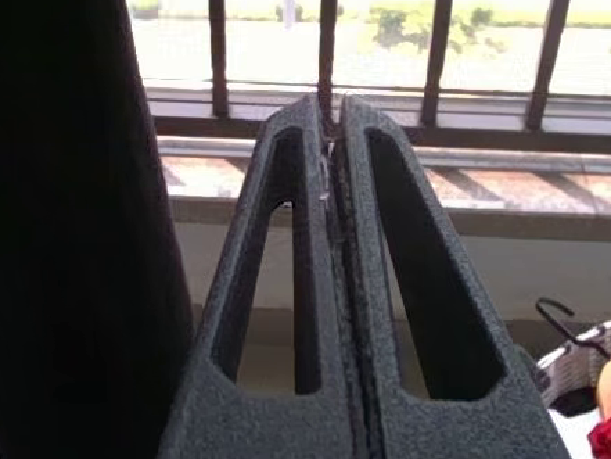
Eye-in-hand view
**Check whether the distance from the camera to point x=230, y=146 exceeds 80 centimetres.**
yes

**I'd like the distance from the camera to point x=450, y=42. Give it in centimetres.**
108.2 centimetres

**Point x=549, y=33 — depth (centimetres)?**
102.2 centimetres

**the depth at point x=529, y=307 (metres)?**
1.175 metres

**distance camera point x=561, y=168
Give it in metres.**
1.109 metres

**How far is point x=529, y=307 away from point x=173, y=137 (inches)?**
19.6 inches

